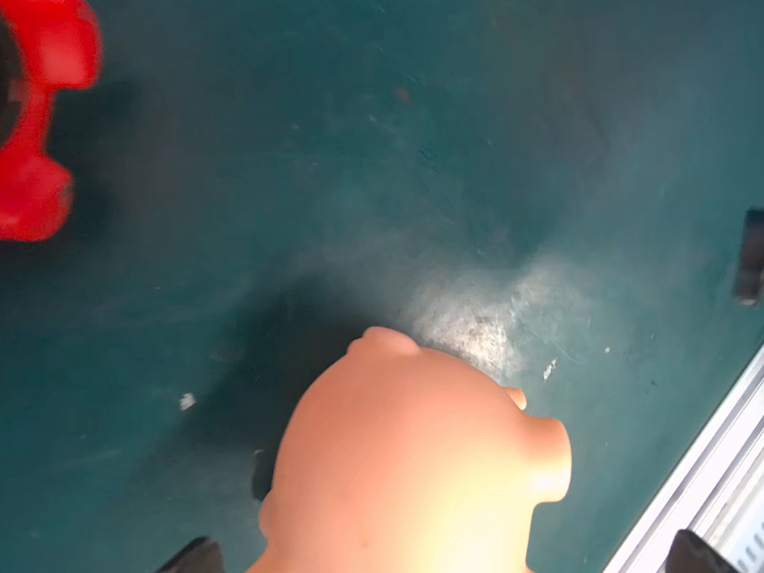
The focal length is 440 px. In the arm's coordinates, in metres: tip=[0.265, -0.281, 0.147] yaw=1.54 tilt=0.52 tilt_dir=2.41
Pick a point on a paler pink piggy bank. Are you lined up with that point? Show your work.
Paler pink piggy bank: at (418, 465)
Where the gripper would land: (390, 430)
Gap right in the image ≈ 0.007 m
Gap up in the image ≈ -0.009 m
Image right, in the arm's axes = (cos(yaw), sin(yaw)) = (cos(1.54), sin(1.54)) = (0.031, 1.000)
Image up, in the arm's axes = (-sin(yaw), cos(yaw)) = (-1.000, 0.031)
Move = gap right × image right + gap up × image up = 0.007 × (0.031, 1.000) + (-0.009) × (-1.000, 0.031) = (0.009, 0.007) m
Goal = tip + move = (0.265, -0.281) + (0.009, 0.007) = (0.274, -0.274) m
Length of the move = √(0.009² + 0.007²) = 0.011 m
Lined up (within 0.02 m)? 0.011 < 0.02, so yes
